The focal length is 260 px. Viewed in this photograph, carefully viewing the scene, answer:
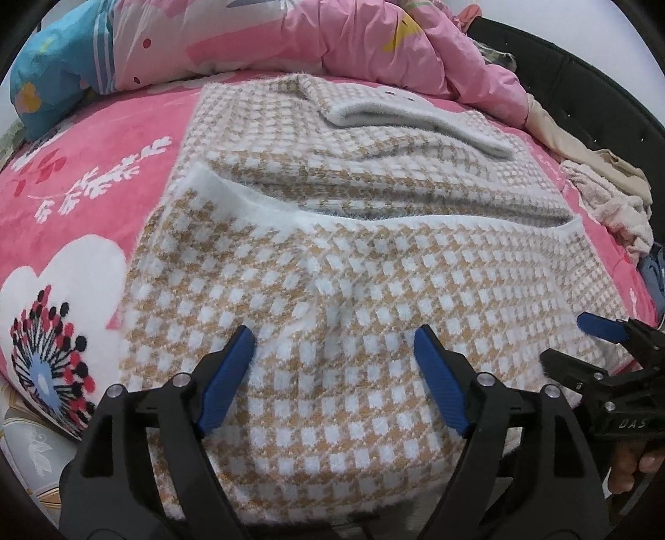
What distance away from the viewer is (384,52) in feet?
1.142

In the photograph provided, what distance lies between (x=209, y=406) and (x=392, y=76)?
549 mm

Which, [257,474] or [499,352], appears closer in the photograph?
[257,474]

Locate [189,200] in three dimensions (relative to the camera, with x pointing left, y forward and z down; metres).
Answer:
(0.075, 0.114, -0.034)

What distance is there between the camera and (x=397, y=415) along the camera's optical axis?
0.314 feet

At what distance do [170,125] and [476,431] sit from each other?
34.7 cm

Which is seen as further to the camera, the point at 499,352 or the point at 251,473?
the point at 499,352

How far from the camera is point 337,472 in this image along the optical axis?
79 mm

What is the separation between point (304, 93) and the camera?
0.766 ft

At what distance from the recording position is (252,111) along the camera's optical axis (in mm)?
178

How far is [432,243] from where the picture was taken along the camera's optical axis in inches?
5.39

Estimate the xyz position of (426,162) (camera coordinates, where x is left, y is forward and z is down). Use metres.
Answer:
(-0.068, 0.169, -0.076)

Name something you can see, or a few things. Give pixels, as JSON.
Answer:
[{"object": "bunched pink quilt", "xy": [290, 37]}, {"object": "bed", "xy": [104, 137]}]

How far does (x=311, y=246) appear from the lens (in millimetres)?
126

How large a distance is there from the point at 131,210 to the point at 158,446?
0.539 feet

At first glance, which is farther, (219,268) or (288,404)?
(219,268)

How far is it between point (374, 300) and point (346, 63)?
18.38 inches

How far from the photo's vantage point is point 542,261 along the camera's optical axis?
156 millimetres
